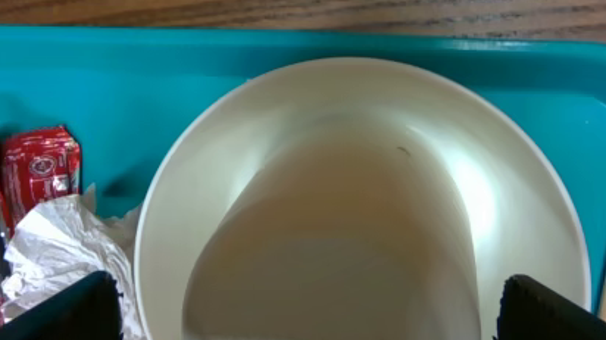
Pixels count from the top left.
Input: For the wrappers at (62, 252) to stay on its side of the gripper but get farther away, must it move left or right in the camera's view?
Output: left
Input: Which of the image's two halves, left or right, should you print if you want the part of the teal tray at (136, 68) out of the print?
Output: right
